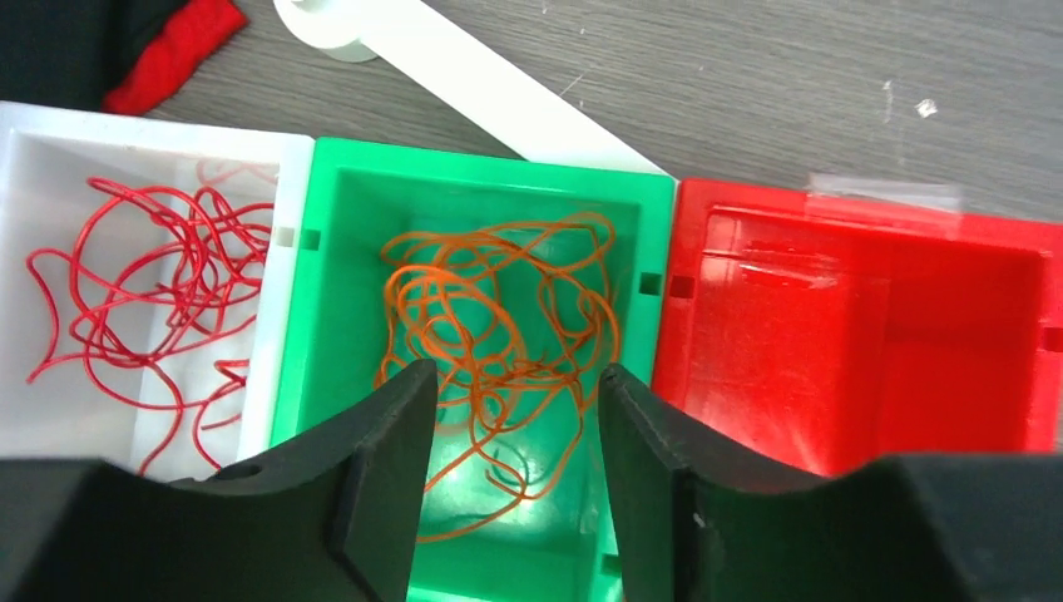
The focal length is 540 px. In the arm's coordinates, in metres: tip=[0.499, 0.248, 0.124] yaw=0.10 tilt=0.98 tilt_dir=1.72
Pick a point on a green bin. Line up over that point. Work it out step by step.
Green bin: at (389, 191)
Where the gripper would land: (532, 370)
Error right in the picture ~ -0.049 m
Error up in the picture ~ 0.064 m
Picture right, in the arm's axes = (cos(yaw), sin(yaw)) = (cos(0.10), sin(0.10)) = (0.995, 0.100)
Picture up, in the arm's axes = (-sin(yaw), cos(yaw)) = (-0.100, 0.995)
Move = error right * picture right + error up * picture up = -0.049 * (0.995, 0.100) + 0.064 * (-0.100, 0.995) = (-0.055, 0.059) m
Goal = tip + move = (0.499, 0.248) + (-0.055, 0.059) = (0.444, 0.307) m
Distance to move = sqrt((-0.055)**2 + 0.059**2) = 0.081 m
Lined up before moving (within 0.02 m)? 0.081 >= 0.02, so no
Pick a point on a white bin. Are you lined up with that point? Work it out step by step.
White bin: at (64, 147)
Where the gripper would land: (532, 370)
Error right in the picture ~ -0.170 m
Error up in the picture ~ 0.082 m
Picture right, in the arm's axes = (cos(yaw), sin(yaw)) = (cos(0.10), sin(0.10)) = (0.995, 0.100)
Picture up, in the arm's axes = (-sin(yaw), cos(yaw)) = (-0.100, 0.995)
Move = error right * picture right + error up * picture up = -0.170 * (0.995, 0.100) + 0.082 * (-0.100, 0.995) = (-0.177, 0.065) m
Goal = tip + move = (0.499, 0.248) + (-0.177, 0.065) = (0.322, 0.313) m
Distance to move = sqrt((-0.177)**2 + 0.065**2) = 0.189 m
Lined up (within 0.02 m)? 0.189 >= 0.02, so no
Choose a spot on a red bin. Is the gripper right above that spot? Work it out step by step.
Red bin: at (861, 339)
Where the gripper would land: (532, 370)
Error right in the picture ~ 0.144 m
Error up in the picture ~ 0.014 m
Picture right, in the arm's axes = (cos(yaw), sin(yaw)) = (cos(0.10), sin(0.10)) = (0.995, 0.100)
Picture up, in the arm's axes = (-sin(yaw), cos(yaw)) = (-0.100, 0.995)
Move = error right * picture right + error up * picture up = 0.144 * (0.995, 0.100) + 0.014 * (-0.100, 0.995) = (0.142, 0.028) m
Goal = tip + move = (0.499, 0.248) + (0.142, 0.028) = (0.641, 0.276) m
Distance to move = sqrt(0.142**2 + 0.028**2) = 0.145 m
Lined up (within 0.02 m)? 0.145 >= 0.02, so no
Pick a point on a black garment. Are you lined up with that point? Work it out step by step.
Black garment: at (75, 43)
Where the gripper would land: (532, 370)
Error right in the picture ~ -0.208 m
Error up in the picture ~ 0.149 m
Picture right, in the arm's axes = (cos(yaw), sin(yaw)) = (cos(0.10), sin(0.10)) = (0.995, 0.100)
Picture up, in the arm's axes = (-sin(yaw), cos(yaw)) = (-0.100, 0.995)
Move = error right * picture right + error up * picture up = -0.208 * (0.995, 0.100) + 0.149 * (-0.100, 0.995) = (-0.222, 0.127) m
Goal = tip + move = (0.499, 0.248) + (-0.222, 0.127) = (0.277, 0.375) m
Distance to move = sqrt((-0.222)**2 + 0.127**2) = 0.256 m
Lined up (within 0.02 m)? 0.256 >= 0.02, so no
